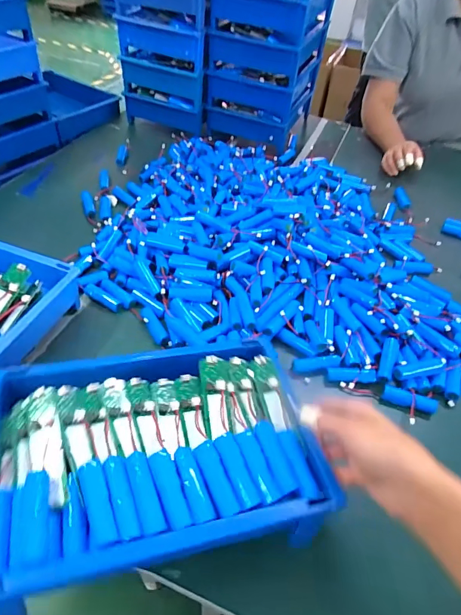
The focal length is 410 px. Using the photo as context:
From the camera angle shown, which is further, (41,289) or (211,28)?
(211,28)

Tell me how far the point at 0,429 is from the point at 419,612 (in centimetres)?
42.8

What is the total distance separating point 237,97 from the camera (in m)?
0.964

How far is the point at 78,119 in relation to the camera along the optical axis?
101.9 cm

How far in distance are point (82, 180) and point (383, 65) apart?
2.789 ft

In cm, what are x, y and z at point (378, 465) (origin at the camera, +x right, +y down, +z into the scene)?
(12.3, 13.2, 33.9)

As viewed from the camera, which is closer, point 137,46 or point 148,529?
point 148,529

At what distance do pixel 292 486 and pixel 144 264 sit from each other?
0.428 m

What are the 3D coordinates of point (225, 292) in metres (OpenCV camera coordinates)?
(-0.008, -0.024, 0.660)

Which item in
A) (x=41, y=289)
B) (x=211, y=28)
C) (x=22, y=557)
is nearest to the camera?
(x=22, y=557)

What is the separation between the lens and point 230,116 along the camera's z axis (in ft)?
3.262

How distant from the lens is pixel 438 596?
372 millimetres

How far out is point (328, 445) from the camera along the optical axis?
412 millimetres

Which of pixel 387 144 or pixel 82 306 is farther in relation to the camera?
pixel 387 144

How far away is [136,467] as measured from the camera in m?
0.353

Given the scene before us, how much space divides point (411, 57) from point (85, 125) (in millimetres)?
865

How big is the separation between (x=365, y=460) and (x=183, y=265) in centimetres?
42.5

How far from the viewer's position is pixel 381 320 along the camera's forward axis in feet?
1.924

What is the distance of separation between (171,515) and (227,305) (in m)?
0.358

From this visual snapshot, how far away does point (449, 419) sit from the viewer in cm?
59.1

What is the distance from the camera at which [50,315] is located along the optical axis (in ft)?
1.851

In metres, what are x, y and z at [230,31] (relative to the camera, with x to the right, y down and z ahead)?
(0.001, -0.590, 0.869)

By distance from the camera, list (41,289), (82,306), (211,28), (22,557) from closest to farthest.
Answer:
1. (22,557)
2. (41,289)
3. (82,306)
4. (211,28)
